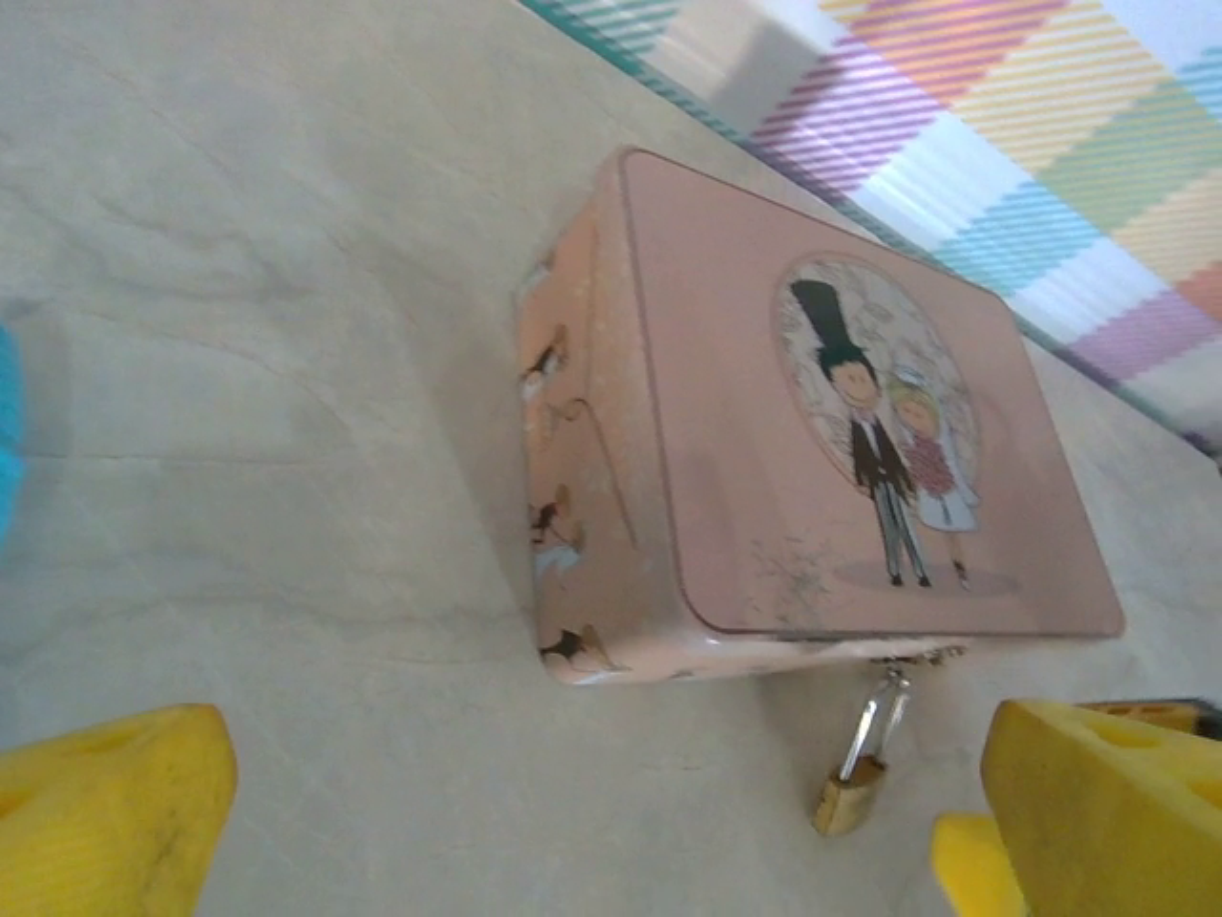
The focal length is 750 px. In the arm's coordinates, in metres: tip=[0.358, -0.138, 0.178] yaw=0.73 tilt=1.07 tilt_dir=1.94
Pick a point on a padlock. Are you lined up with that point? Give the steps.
Padlock: at (850, 791)
Going straight down, the gripper lands at: (297, 819)
Offset right in the picture ≈ 0.195 m
Offset up in the picture ≈ 0.013 m
Picture right, in the arm's axes = (cos(yaw), sin(yaw)) = (cos(0.73), sin(0.73)) = (0.745, 0.667)
Picture up, in the arm's axes = (-sin(yaw), cos(yaw)) = (-0.667, 0.745)
Move = offset right × picture right + offset up × picture up = 0.195 × (0.745, 0.667) + 0.013 × (-0.667, 0.745) = (0.137, 0.140) m
New position = tip + move = (0.358, -0.138) + (0.137, 0.140) = (0.495, 0.002) m
Distance to move = √(0.137² + 0.140²) = 0.196 m
Lined up (within 0.02 m)? 0.196 ≥ 0.02, so no
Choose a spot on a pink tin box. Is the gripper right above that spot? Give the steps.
Pink tin box: at (795, 457)
Going straight down, the gripper lands at: (297, 819)
Offset right in the picture ≈ 0.118 m
Offset up in the picture ≈ 0.106 m
Picture right, in the arm's axes = (cos(yaw), sin(yaw)) = (cos(0.73), sin(0.73)) = (0.745, 0.667)
Picture up, in the arm's axes = (-sin(yaw), cos(yaw)) = (-0.667, 0.745)
Move = offset right × picture right + offset up × picture up = 0.118 × (0.745, 0.667) + 0.106 × (-0.667, 0.745) = (0.017, 0.158) m
New position = tip + move = (0.358, -0.138) + (0.017, 0.158) = (0.375, 0.020) m
Distance to move = √(0.017² + 0.158²) = 0.159 m
Lined up (within 0.02 m)? 0.159 ≥ 0.02, so no
